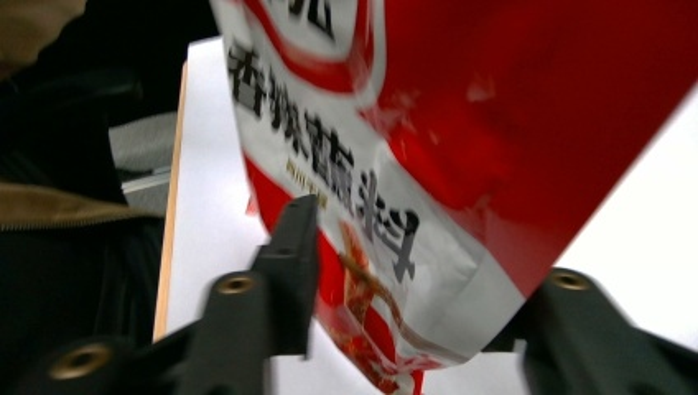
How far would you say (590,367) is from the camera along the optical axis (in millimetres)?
48

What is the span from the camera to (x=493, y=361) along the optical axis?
0.174 m

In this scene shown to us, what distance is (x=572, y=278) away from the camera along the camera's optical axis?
0.068m

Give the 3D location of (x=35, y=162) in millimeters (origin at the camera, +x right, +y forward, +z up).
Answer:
(-357, 405, 40)

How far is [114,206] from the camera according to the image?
381mm

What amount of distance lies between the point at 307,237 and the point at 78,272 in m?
0.302

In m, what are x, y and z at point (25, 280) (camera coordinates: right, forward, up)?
(-0.233, 0.257, -0.060)

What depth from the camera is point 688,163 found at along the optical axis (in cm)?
25.0

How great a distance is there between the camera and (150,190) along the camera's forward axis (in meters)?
1.319

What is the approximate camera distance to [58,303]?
0.861 feet

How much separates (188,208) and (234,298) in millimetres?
237

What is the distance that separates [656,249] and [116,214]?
1.469ft

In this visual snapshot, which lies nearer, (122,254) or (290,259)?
(290,259)

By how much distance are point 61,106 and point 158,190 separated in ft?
3.346

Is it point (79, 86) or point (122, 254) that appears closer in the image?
point (122, 254)

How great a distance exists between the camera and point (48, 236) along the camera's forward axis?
0.298 metres

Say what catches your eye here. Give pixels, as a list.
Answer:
- pouch (461, 124)

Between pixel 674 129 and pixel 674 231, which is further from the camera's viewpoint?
pixel 674 129
